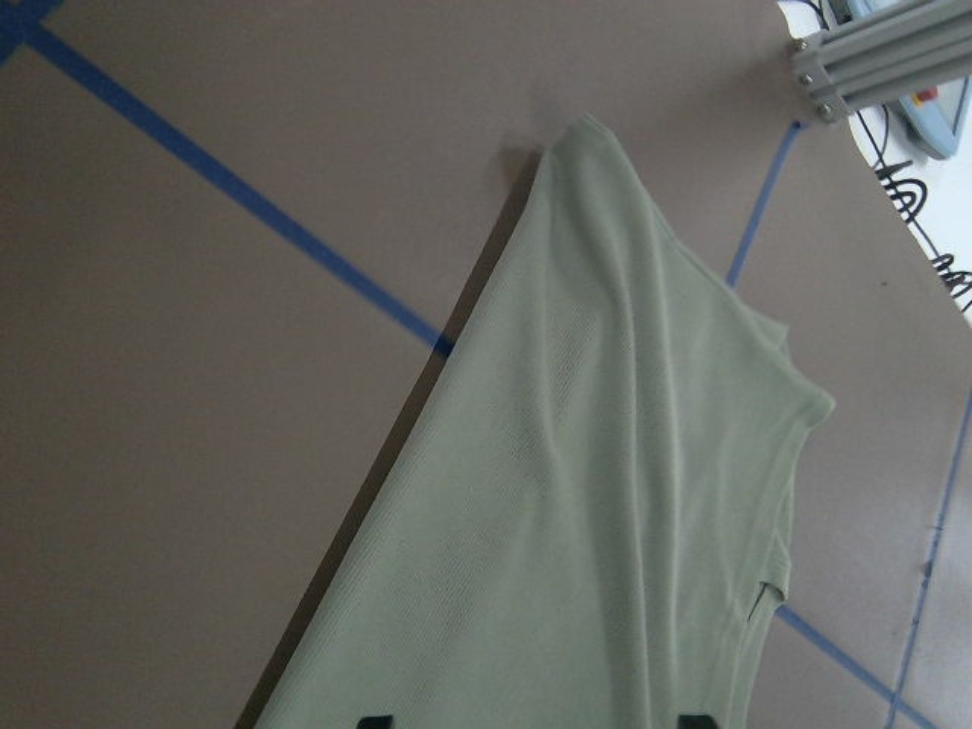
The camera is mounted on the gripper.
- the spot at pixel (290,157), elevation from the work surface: 0.0 centimeters.
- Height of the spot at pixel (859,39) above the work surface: 6.0 centimeters.
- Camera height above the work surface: 31.2 centimeters.
